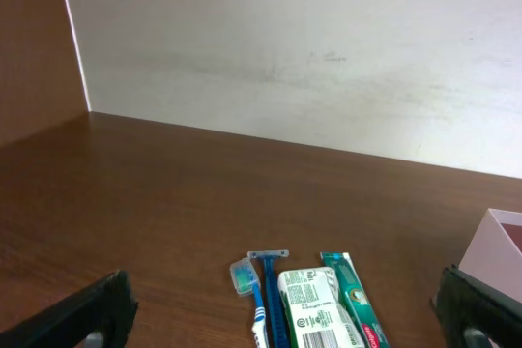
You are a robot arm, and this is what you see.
What's the along-axis gap between the gripper tips and the green toothpaste box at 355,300? Use inches. Looks like 5.6 in.
What's the along-axis gap between the gripper tips and the toothbrush at 245,278? Use inches. Looks like 6.5 in.
What up/down adjustment of the end effector, in its own frame, centers it on the green toothpaste box? Use inches. Should be 6.4 in down.
